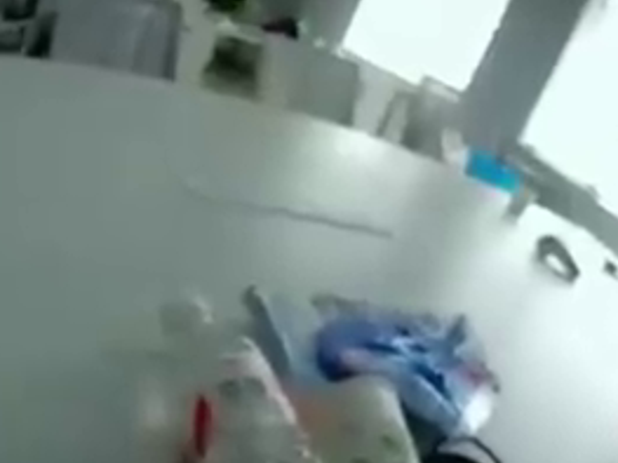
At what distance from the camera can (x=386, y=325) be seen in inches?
16.89

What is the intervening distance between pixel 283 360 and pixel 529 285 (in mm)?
625

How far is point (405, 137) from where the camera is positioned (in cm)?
203.4

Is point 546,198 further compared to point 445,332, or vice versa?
point 546,198

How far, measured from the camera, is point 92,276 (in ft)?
1.129

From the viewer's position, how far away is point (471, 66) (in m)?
3.311

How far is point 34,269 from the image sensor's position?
1.063 feet

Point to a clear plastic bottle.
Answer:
[243,438]

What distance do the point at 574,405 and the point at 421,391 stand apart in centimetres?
31.6

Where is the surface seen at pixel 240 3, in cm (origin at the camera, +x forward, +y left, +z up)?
(347.0, 45.3, 173.5)

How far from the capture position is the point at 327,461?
8.62 inches

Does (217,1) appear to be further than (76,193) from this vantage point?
Yes

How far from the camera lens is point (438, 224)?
842mm

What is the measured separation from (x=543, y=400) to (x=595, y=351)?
0.304 meters

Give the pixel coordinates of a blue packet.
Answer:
(398, 341)

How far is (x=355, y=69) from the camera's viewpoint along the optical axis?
1.855m

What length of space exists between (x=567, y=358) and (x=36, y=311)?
2.053 ft

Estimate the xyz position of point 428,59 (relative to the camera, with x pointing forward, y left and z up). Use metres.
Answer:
(3.627, -0.924, 1.340)

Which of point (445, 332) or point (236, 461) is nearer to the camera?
point (236, 461)
